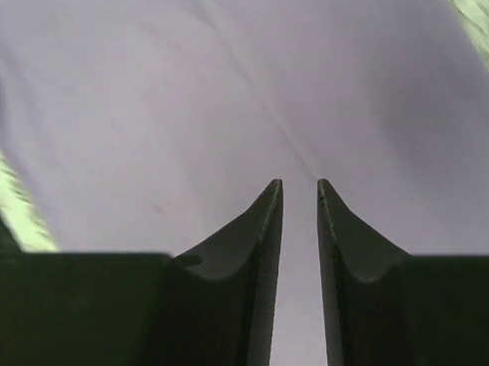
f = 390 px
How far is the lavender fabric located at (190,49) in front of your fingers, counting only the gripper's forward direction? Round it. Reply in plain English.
Approximately 0.13m.
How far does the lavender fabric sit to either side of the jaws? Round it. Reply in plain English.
Estimate: 0.07m left.
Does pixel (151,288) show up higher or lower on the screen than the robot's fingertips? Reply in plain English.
In the camera image, pixel (151,288) appears lower than the robot's fingertips.
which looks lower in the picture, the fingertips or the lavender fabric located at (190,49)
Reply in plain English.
In the picture, the fingertips appear lower than the lavender fabric located at (190,49).
